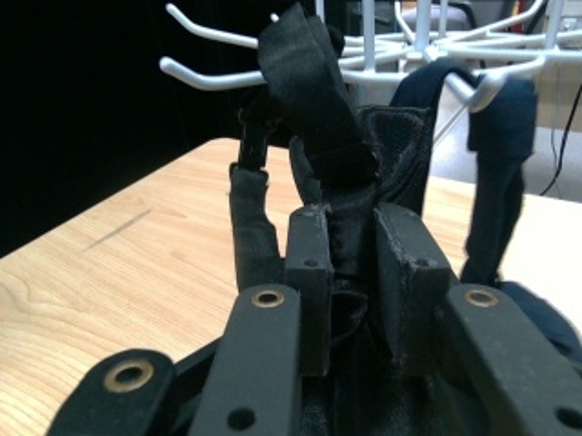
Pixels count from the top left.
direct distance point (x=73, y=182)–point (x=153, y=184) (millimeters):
747
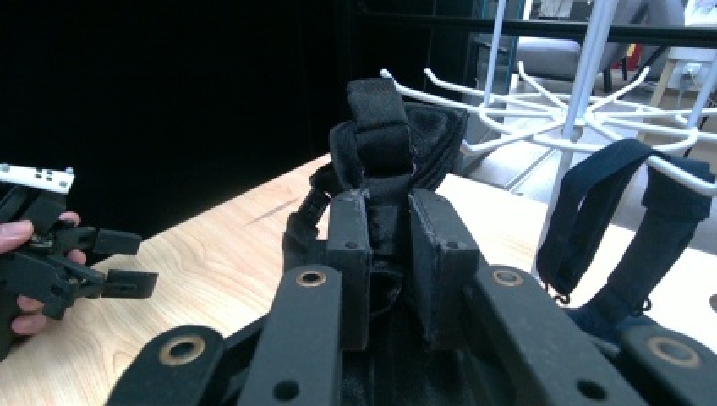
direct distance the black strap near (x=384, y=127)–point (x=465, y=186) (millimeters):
456
